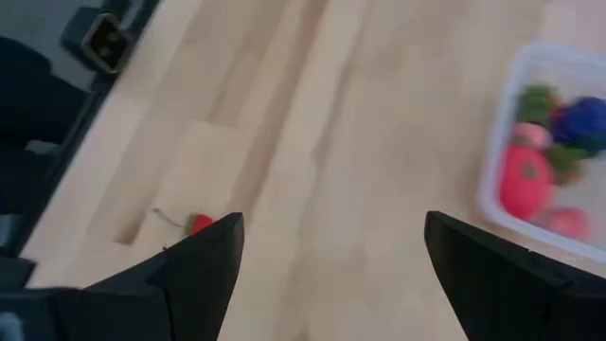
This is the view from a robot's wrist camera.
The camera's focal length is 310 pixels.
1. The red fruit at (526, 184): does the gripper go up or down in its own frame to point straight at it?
Down.
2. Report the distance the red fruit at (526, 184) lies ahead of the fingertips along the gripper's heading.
12.2 centimeters.
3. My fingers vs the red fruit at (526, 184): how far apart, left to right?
16.1 centimeters right.
